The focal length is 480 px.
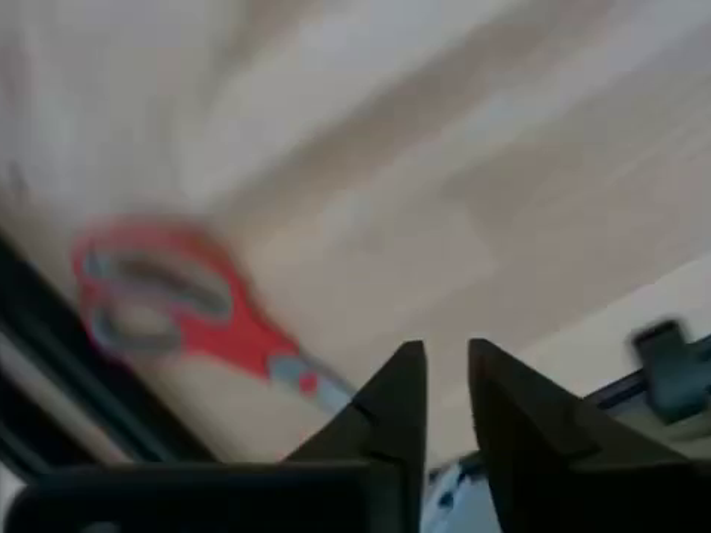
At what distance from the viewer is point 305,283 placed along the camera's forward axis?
0.752 ft

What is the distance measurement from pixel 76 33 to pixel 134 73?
24 millimetres

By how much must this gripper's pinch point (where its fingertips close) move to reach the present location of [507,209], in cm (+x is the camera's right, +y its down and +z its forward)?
(4.8, -4.6, 10.2)

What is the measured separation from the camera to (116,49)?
0.197 meters

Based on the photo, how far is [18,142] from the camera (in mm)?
214

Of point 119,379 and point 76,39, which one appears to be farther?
point 119,379

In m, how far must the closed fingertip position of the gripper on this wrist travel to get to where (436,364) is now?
0.138

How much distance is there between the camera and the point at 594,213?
8.16 inches

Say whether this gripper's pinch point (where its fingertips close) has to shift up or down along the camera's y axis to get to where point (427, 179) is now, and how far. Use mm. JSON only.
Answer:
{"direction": "up", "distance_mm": 58}

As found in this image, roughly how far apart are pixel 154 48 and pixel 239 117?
0.040m

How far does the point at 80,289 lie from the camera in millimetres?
237

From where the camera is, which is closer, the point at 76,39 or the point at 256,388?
the point at 76,39

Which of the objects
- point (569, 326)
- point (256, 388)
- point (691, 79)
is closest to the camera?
point (691, 79)

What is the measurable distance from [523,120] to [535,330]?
10.1cm

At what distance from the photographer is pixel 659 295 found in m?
0.219

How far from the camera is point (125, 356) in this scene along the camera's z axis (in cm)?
24.7

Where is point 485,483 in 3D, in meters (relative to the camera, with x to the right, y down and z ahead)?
(0.072, 0.121, 0.259)

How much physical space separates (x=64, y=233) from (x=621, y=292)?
26.0 cm

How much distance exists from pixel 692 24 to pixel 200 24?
193 mm

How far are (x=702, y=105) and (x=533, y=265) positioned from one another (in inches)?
3.78

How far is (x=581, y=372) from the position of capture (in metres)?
0.237

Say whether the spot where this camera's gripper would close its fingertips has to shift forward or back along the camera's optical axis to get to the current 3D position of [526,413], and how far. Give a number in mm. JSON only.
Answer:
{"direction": "back", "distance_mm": 41}

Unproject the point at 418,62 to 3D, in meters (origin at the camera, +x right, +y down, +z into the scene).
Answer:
(0.026, -0.081, 0.190)

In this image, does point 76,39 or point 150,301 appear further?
point 150,301

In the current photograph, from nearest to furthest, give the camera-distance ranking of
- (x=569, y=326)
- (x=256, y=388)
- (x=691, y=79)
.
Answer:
(x=691, y=79)
(x=569, y=326)
(x=256, y=388)

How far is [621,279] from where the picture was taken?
21.8cm

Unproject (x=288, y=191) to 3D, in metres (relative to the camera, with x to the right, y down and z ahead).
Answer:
(-0.029, -0.033, 0.213)
